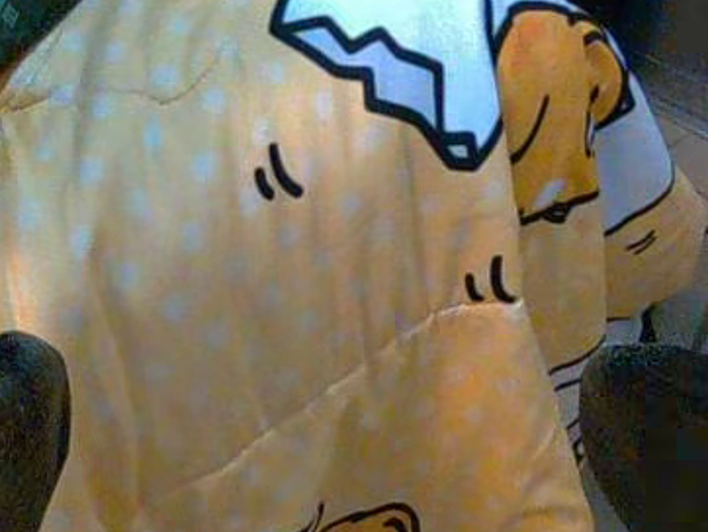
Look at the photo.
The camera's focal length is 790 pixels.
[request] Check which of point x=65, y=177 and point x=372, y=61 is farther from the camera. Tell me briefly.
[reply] Point x=372, y=61 sits farther back.
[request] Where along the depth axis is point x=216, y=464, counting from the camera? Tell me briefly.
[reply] Point x=216, y=464 sits about 371 mm away.
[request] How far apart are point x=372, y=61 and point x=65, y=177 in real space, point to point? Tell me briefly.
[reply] Straight line: 143 mm.
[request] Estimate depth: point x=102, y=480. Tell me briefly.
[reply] Approximately 330 mm.
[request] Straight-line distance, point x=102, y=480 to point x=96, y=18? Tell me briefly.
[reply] I'd say 206 mm.
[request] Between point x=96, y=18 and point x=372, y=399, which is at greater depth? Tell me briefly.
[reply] That's point x=372, y=399.
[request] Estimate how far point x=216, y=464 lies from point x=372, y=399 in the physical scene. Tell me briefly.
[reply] About 93 mm.
